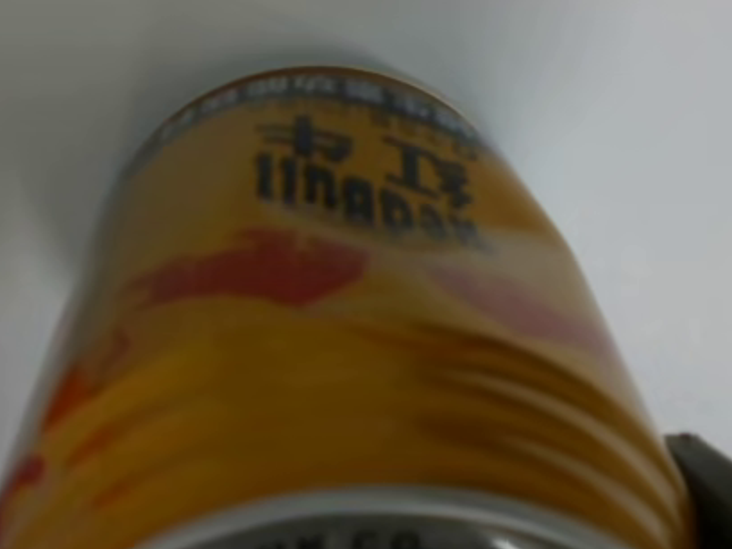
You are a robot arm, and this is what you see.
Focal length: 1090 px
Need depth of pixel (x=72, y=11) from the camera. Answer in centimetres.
14 cm
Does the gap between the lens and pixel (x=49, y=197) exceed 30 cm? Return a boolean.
False
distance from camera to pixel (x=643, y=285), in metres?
0.15 m
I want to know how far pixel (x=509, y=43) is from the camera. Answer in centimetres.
14 cm
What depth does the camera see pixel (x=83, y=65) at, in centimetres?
14 cm
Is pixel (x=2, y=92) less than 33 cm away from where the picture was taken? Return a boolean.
True
